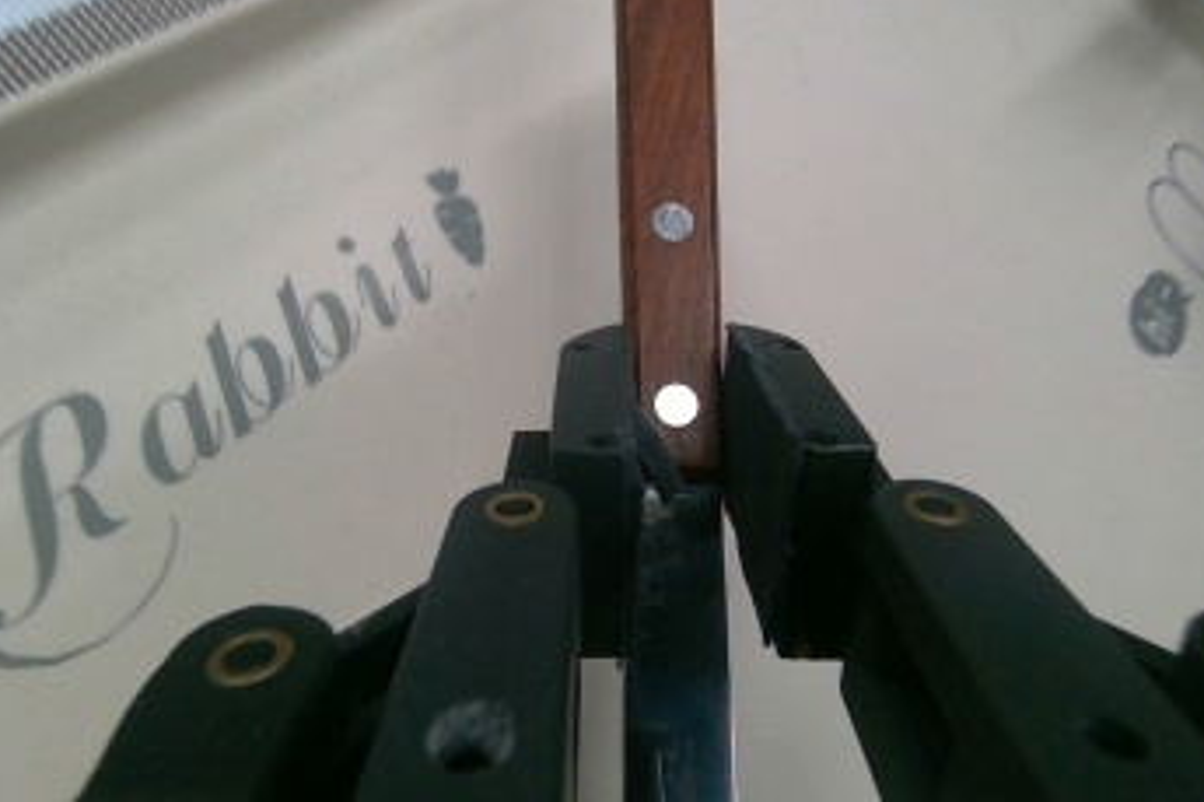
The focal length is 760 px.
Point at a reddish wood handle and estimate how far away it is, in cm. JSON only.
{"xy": [666, 110], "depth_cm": 10.2}
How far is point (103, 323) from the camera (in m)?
0.12
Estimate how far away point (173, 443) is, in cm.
11.5
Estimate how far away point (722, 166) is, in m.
0.17
